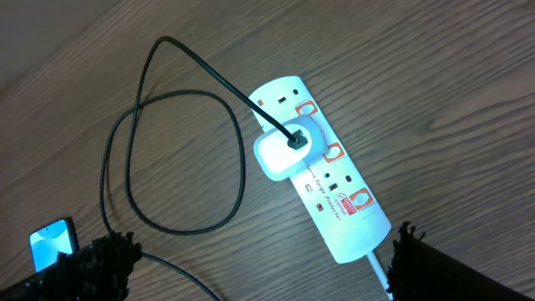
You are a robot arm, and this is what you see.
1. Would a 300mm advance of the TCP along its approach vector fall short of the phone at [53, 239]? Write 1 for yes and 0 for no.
0
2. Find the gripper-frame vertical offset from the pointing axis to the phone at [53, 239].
down: 206mm
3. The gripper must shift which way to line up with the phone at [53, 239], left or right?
left
